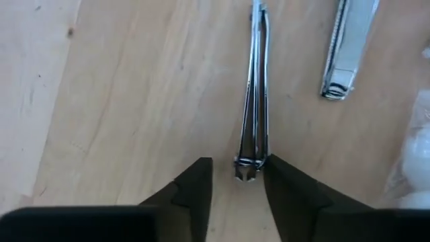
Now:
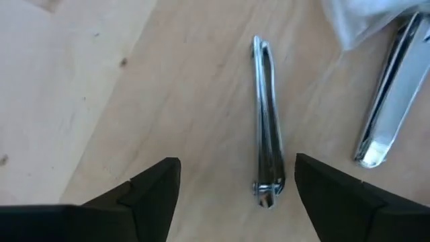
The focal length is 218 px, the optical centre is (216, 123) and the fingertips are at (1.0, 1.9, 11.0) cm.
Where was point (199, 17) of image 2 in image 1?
out of view
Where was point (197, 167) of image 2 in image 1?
[161, 129]
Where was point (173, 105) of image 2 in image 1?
[127, 69]
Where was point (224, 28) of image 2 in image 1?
out of view
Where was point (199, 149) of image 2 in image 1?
[159, 110]
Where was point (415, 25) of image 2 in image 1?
out of view
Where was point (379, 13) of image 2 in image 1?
out of view
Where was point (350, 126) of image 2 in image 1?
[312, 59]
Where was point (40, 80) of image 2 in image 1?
out of view
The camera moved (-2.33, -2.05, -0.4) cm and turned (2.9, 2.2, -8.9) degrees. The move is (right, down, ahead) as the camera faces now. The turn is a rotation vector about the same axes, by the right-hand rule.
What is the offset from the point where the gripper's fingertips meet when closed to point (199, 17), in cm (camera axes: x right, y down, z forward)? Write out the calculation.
Same point in image 1: out of view, so can't triangulate
Depth by eye: about 11.5 cm
Right of the camera = (x - centre x) * depth / focal length = (199 - 216) * 11.5 / 218 = -0.9 cm
Down from the camera = (y - centre y) * depth / focal length = (17 - 123) * 11.5 / 218 = -5.6 cm
Offset = (right, down, depth) - fingertips = (-0.9, -5.6, 11.5) - (1.0, 1.9, 11.0) = (-1.9, -7.5, 0.5) cm
Between the fingers? no
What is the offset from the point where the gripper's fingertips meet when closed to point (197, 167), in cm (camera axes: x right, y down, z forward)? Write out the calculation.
Same point in image 1: (161, 129)
Lens distortion: small
Without the rotation = (161, 129) rotated by (-2.9, -2.2, 8.9) degrees = (151, 131)
Parallax in x = 151 - 197 = -46 px
Pixels from centre = 151 - 216 = -65 px
Depth = (focal length * move right - pixels from centre * move ahead) / parallax = (218 * (-2.33) - (-65) * (-0.4)) / (-46) = (-507.94 - 26) / (-46) = -533.94 / (-46) = 11.6 cm
Right of the camera = (x - centre x) * depth / focal length = (197 - 216) * 11.6 / 218 = -1.0 cm
Down from the camera = (y - centre y) * depth / focal length = (167 - 123) * 11.6 / 218 = 2.3 cm
Offset = (right, down, depth) - fingertips = (-1.0, 2.3, 11.6) - (1.0, 1.9, 11.0) = (-2.0, 0.4, 0.6) cm
Between the fingers? maybe
